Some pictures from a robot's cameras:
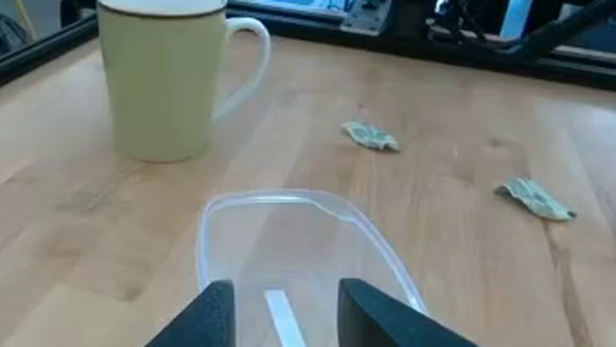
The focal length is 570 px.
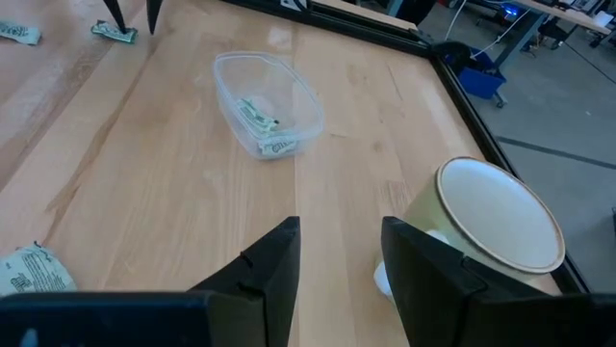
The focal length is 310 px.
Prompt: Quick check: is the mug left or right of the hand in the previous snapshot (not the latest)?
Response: left

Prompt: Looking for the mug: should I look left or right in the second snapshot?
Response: right

